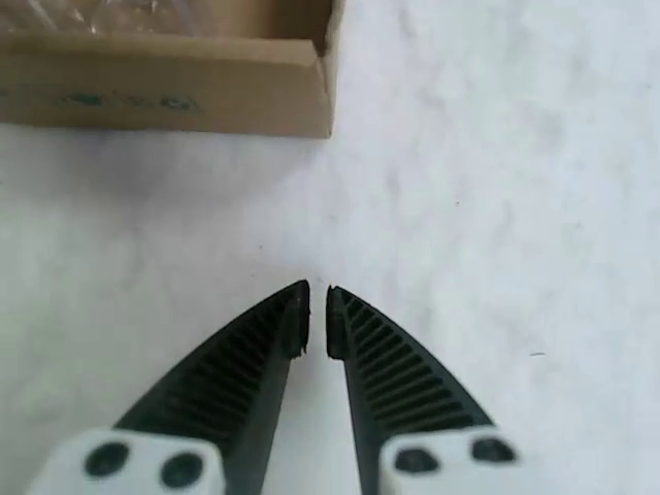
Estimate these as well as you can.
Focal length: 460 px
Q: How far away does the point at x=329, y=153 sit from the point where this was shot? Give it in inches.
A: 7.1 inches, roughly.
Q: camera to the point at x=355, y=51 distance pls
Give it in inches.
A: 7.2 inches from the camera.
Q: So is the point at x=108, y=158 further from the camera than 3 inches, would you say?
A: Yes.
Q: Compute the depth of the point at x=48, y=272 in camera coordinates. Give it in inches.
A: 6.9 inches.
